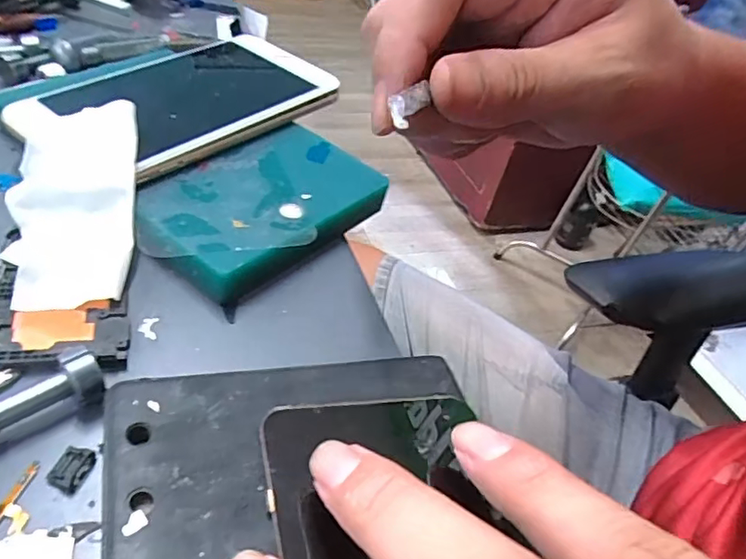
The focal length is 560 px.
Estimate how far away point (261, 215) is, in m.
0.230
